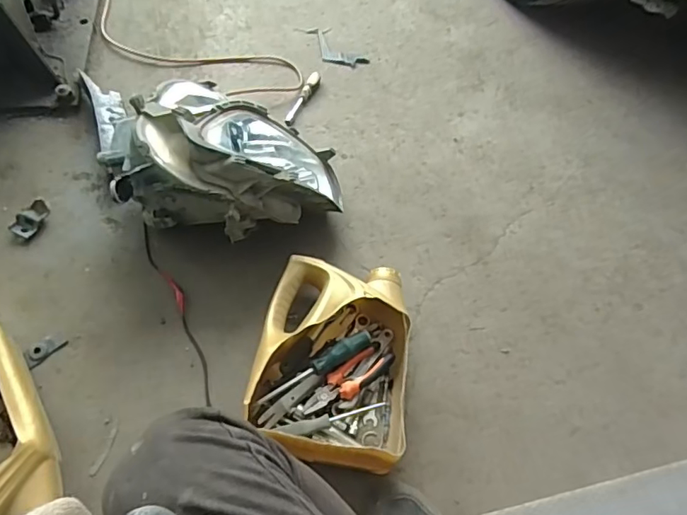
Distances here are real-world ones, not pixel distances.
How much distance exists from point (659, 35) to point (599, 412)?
819 millimetres

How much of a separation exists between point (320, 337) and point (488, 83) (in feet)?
2.466

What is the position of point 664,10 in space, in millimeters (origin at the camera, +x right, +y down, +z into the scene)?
(634, -489, 1085)

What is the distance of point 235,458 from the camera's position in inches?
14.71

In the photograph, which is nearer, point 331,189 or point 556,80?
point 331,189

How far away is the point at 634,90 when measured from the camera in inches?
48.41

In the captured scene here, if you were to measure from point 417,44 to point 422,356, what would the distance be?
78.9 cm

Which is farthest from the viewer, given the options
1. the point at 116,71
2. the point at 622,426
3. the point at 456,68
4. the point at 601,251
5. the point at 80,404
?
the point at 456,68

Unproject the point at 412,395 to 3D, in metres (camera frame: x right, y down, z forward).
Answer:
(0.100, 0.201, 0.775)

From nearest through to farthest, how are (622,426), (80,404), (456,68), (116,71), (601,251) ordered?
(80,404), (622,426), (601,251), (116,71), (456,68)

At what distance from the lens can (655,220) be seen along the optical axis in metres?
1.041

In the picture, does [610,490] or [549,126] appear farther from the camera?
[549,126]

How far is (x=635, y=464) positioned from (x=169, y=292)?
28.59 inches

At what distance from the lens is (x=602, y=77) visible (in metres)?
1.258

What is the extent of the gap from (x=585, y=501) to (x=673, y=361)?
278mm

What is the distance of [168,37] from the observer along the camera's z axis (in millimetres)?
1178

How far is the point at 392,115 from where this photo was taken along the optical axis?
1.108 m

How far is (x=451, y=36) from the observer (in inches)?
50.73

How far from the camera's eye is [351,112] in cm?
110.1

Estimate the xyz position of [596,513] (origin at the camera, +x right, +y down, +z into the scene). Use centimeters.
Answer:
(33.5, 34.2, 72.3)

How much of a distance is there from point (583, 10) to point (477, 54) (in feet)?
0.814

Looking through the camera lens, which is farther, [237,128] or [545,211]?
[545,211]

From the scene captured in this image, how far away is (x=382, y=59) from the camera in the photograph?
120.8cm
